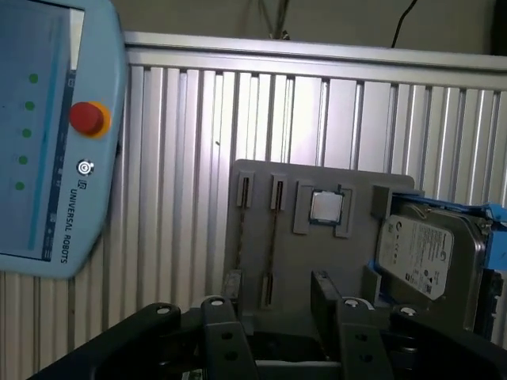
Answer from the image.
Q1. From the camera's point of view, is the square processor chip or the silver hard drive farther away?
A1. The square processor chip.

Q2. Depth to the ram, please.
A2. 351 mm.

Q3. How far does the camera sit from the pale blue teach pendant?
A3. 319 mm.

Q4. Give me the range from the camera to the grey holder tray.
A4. 350 mm.

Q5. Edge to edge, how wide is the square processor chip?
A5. 32 mm.

